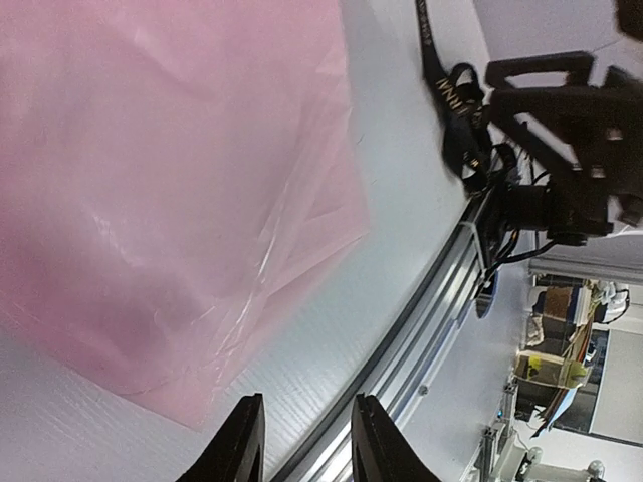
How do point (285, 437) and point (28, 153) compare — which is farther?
point (285, 437)

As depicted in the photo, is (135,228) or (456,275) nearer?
(135,228)

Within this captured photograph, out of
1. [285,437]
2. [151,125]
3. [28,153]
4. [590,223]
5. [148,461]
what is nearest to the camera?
[28,153]

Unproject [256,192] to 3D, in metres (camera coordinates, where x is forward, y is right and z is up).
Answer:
(0.154, -0.026, 0.019)

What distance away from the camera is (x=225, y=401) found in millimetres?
168

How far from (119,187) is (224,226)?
0.167 feet

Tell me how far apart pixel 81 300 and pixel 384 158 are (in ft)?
0.707

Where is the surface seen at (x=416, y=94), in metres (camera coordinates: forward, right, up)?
(0.277, 0.092, 0.124)

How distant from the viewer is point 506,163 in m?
0.418

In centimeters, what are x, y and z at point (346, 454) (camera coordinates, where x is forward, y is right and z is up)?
(22.8, 2.6, -17.1)

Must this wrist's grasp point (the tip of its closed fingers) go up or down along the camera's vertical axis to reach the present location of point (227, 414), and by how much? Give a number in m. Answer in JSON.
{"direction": "down", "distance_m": 0.048}

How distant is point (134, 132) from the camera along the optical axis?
0.104m

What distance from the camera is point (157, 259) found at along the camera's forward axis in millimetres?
123

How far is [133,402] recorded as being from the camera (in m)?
0.131

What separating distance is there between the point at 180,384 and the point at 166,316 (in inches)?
1.67

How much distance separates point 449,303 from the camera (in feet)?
1.073

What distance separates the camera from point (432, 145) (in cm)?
30.1

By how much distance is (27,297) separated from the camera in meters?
0.092

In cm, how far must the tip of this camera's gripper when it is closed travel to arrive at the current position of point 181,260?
7.7

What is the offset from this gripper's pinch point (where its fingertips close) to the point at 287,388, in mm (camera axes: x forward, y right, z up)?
(106, -16, -44)

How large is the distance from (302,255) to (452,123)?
210 millimetres

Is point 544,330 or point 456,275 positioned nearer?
point 456,275

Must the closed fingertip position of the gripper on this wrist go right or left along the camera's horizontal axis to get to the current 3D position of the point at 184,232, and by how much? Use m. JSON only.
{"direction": "left", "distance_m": 0.051}

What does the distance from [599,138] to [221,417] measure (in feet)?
0.810

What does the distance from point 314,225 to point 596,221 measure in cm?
34.4

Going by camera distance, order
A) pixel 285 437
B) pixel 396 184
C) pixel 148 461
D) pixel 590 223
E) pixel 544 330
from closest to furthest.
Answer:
pixel 148 461 < pixel 285 437 < pixel 396 184 < pixel 590 223 < pixel 544 330

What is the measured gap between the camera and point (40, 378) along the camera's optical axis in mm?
102
